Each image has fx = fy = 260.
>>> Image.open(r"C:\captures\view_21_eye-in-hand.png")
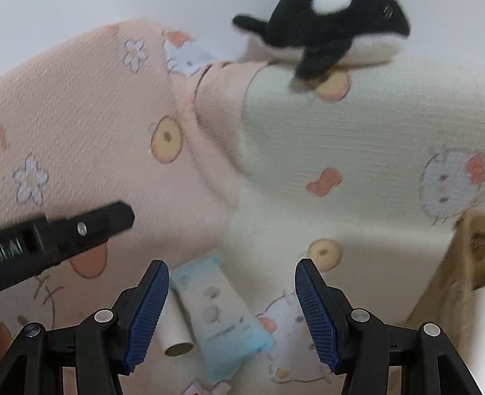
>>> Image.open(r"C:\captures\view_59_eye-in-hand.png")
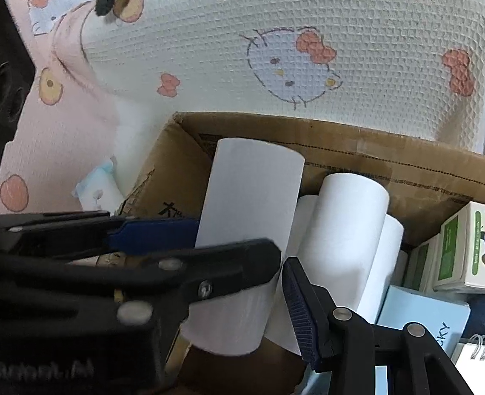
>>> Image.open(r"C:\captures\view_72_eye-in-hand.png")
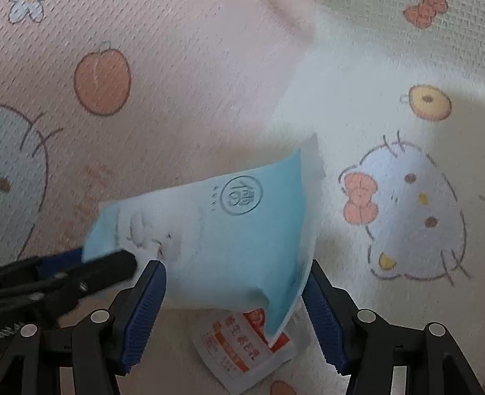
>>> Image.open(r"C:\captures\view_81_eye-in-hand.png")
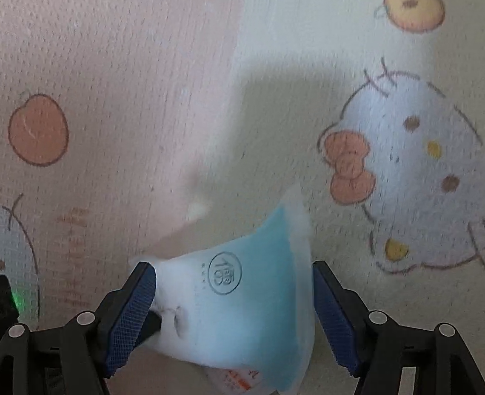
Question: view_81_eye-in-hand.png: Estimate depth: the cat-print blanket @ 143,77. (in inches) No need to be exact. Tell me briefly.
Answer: Close to 8 inches.

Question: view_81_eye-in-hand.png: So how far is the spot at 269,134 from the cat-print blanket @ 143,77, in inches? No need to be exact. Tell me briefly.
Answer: Roughly 5 inches in a straight line.

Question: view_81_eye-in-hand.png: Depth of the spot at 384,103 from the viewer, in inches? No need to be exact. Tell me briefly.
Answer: It's roughly 6 inches from the lens.

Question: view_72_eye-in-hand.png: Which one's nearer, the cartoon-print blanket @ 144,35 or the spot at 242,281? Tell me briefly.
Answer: The spot at 242,281, I think.

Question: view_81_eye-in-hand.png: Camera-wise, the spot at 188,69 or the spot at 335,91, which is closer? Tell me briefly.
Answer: The spot at 335,91 sits closer.

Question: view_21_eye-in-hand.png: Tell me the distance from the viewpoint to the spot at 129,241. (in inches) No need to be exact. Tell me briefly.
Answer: The camera is 14 inches from the spot at 129,241.

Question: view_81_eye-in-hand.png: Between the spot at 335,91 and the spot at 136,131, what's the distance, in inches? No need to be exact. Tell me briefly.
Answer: Roughly 7 inches.

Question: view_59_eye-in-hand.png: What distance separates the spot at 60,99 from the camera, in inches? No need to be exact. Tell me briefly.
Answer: The spot at 60,99 sits about 15 inches away.

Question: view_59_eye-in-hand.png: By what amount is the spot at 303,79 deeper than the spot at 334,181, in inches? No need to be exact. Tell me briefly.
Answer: Close to 5 inches.

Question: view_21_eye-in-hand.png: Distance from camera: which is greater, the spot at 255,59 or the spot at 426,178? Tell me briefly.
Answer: The spot at 255,59 is more distant.

